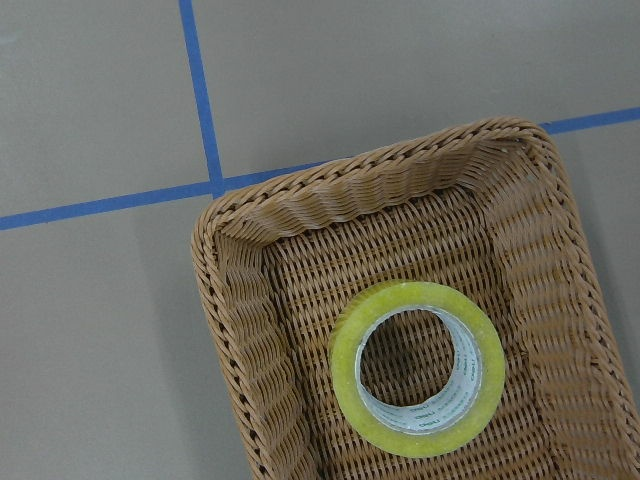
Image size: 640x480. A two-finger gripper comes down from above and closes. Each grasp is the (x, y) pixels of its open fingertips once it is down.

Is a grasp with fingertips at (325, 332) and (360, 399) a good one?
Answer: No

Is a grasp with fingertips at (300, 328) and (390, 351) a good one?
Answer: Yes

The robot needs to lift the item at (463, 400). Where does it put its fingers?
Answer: [[338, 424], [381, 384]]

